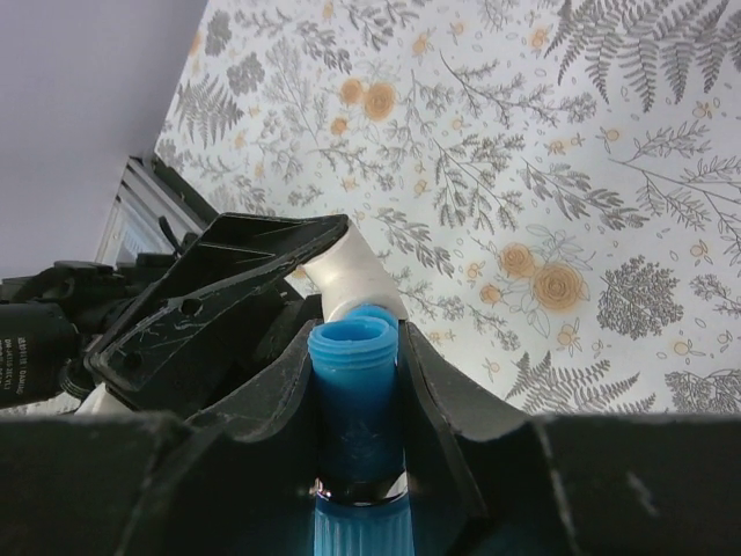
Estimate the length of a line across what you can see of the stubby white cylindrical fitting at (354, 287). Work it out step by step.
True size ≈ 3.3 cm
Opposite edges: (323, 309), (382, 268)
Apparent size = √((382 - 323)² + (309 - 268)²) = 72 px
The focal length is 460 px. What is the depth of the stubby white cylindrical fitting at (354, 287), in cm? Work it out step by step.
Depth = focal length · true size / apparent size = 460 · 3.3 / 72 = 21.1 cm
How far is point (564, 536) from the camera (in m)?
0.034
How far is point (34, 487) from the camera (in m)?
0.031
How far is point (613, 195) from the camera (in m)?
0.356
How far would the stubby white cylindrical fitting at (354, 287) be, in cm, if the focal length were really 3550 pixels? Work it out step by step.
Depth = focal length · true size / apparent size = 3550 · 3.3 / 72 = 162.7 cm
